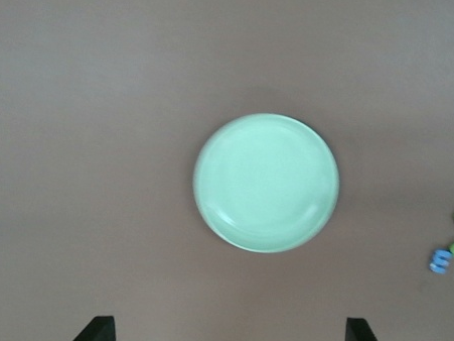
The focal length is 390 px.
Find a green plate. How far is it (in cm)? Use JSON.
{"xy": [266, 177], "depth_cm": 57.2}
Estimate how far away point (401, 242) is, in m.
0.610
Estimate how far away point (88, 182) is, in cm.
57.0
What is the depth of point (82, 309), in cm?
61.8
